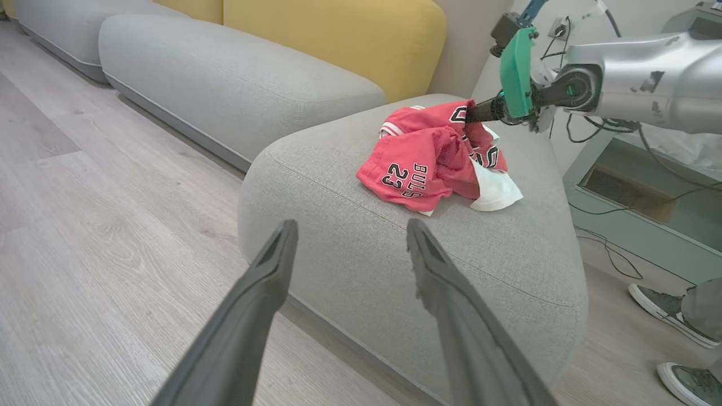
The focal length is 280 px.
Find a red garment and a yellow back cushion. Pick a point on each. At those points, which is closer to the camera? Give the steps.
Red garment: pixel (417, 168), depth ≈ 36.0 cm
Yellow back cushion: pixel (379, 37), depth ≈ 108.5 cm
Depths: 36.0 < 108.5
Closer to the camera: red garment
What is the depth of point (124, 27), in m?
0.996
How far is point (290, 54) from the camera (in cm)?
103.7
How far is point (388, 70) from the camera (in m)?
1.111
